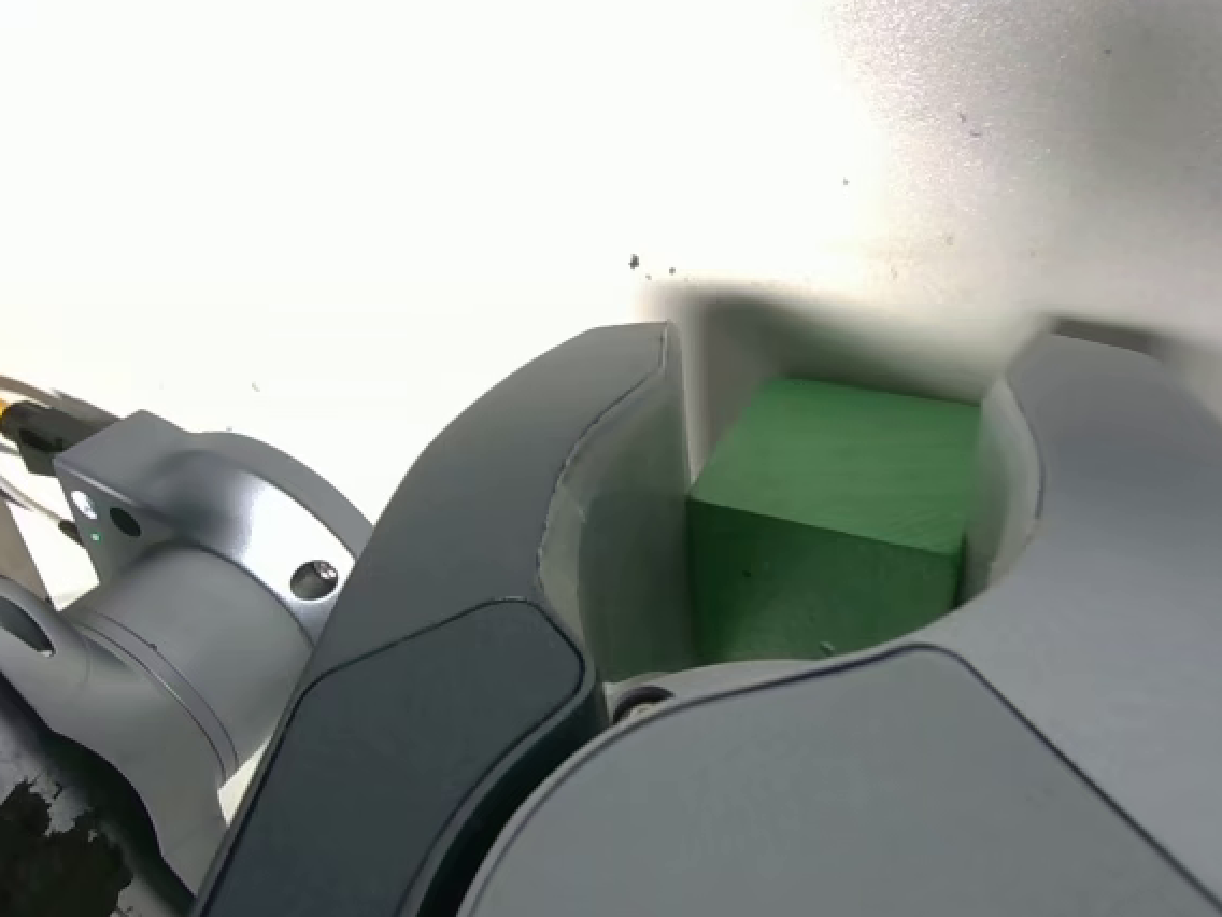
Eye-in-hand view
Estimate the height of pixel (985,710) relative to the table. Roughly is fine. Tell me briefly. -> Measured up from the table, pixel (985,710) is at 9 centimetres.
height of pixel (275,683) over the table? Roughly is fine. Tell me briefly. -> Relative to the table, the height of pixel (275,683) is 4 centimetres.
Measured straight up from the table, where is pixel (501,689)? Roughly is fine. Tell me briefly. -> Measured up from the table, pixel (501,689) is at 10 centimetres.
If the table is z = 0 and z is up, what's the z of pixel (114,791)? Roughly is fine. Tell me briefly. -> Relative to the table, the height of pixel (114,791) is 8 centimetres.
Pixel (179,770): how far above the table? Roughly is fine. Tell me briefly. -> Pixel (179,770) is 7 centimetres above the table.
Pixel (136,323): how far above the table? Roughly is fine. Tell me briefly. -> Relative to the table, the height of pixel (136,323) is 0 centimetres.
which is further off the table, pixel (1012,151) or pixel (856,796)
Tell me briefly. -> The one that's higher is pixel (856,796).
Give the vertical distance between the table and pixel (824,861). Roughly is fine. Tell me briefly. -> Relative to the table, the height of pixel (824,861) is 10 centimetres.
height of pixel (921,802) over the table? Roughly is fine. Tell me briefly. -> Pixel (921,802) is 10 centimetres above the table.
